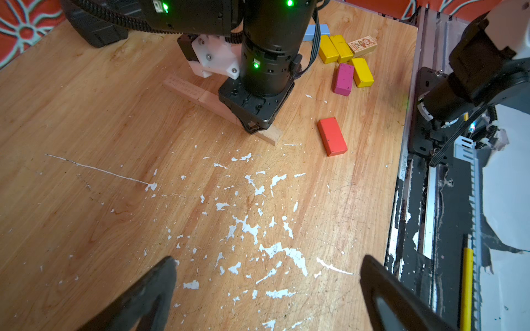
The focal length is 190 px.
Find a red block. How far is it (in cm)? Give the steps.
Pixel: (332, 137)
Edges: (326, 118), (338, 154)
Apparent size = sqrt((338 - 326)^2 + (154 - 118)^2) = 38 px
Real size ≈ 6.2 cm
Distance from the camera = focal length * real size / apparent size = 190 * 6.2 / 38 = 31.0 cm
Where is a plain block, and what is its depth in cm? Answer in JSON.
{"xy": [343, 79], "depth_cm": 35.4}
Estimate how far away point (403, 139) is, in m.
0.33
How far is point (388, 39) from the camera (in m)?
0.43
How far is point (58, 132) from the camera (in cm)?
29.8
